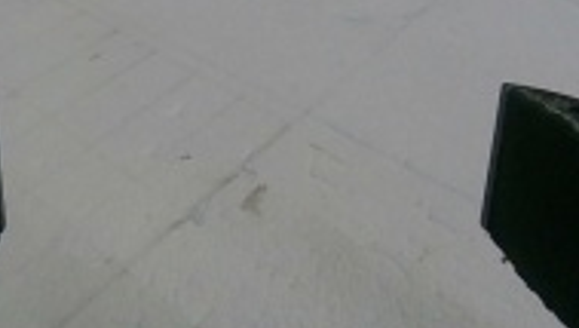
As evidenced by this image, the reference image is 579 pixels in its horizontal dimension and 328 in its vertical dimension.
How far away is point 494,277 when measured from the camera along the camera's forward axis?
0.579ft

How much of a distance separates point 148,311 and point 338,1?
0.501 ft

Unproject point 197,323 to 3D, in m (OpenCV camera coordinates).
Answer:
(-0.022, 0.037, 0.158)

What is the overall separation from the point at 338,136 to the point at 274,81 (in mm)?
32

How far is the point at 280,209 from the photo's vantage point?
184mm

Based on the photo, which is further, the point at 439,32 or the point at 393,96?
the point at 439,32

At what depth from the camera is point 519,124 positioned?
105mm

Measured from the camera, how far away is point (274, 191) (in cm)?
18.9

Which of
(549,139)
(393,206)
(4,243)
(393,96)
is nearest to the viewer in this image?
(549,139)

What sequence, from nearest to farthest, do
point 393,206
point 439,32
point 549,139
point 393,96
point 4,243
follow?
1. point 549,139
2. point 4,243
3. point 393,206
4. point 393,96
5. point 439,32

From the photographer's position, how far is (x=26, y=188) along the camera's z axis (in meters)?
0.181

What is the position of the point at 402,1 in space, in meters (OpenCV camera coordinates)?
(0.043, -0.064, 0.266)

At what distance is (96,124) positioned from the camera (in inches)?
7.92

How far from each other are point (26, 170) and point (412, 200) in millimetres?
109

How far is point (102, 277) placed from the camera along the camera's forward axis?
0.536ft

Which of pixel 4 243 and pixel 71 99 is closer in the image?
pixel 4 243

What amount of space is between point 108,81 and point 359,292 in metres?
0.108

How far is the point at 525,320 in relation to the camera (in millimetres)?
169

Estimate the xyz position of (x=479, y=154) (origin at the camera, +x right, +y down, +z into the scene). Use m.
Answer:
(0.054, -0.003, 0.207)

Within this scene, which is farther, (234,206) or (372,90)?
(372,90)

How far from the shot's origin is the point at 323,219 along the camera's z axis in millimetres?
184

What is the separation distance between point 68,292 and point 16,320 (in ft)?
0.045

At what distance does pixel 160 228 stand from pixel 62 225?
2.6 cm
